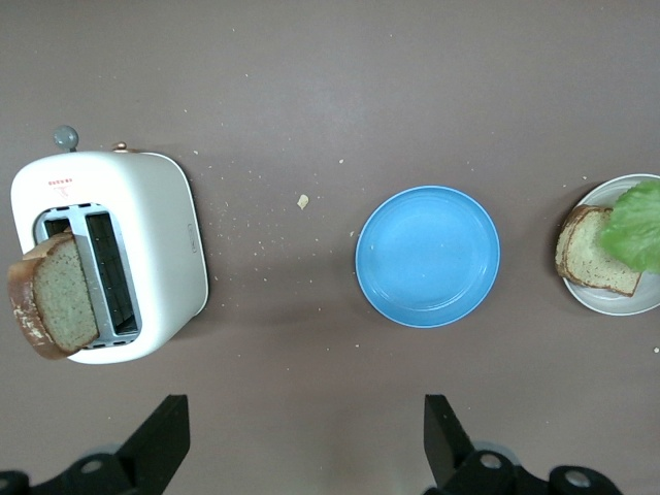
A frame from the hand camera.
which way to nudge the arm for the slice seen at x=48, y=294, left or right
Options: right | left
left

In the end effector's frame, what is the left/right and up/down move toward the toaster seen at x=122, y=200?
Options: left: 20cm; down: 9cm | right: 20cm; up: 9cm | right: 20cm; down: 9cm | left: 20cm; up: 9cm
left: 20cm; up: 9cm

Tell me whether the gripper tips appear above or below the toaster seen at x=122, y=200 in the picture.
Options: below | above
below

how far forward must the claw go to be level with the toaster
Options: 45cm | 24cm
24cm

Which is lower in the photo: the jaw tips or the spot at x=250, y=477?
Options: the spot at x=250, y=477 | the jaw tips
the spot at x=250, y=477

